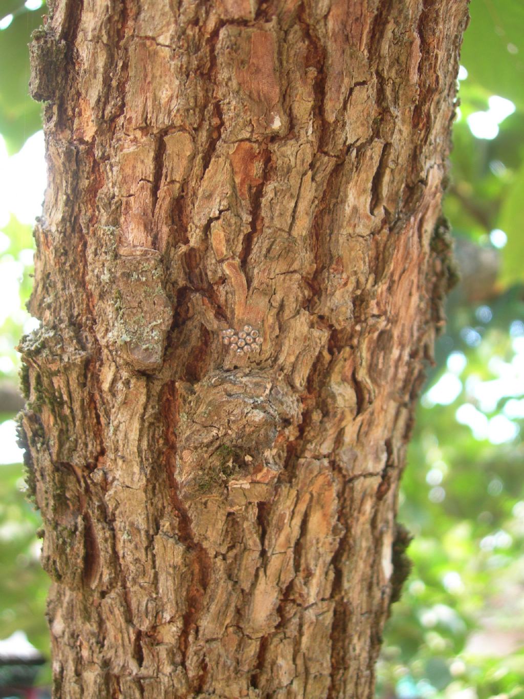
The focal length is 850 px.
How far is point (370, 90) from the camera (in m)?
0.247
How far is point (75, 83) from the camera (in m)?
0.255
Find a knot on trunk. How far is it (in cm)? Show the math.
Position in the image: (235, 434)
Opposite edges: (204, 494), (267, 371)
Size in the image = sqrt((267 - 204)**2 + (494 - 371)**2) = 138 px
Real size ~ 4.0 cm
Depth = focal length * real size / size in the image = 850 * 4.0 / 138 = 24.6 cm
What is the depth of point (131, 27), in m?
0.244
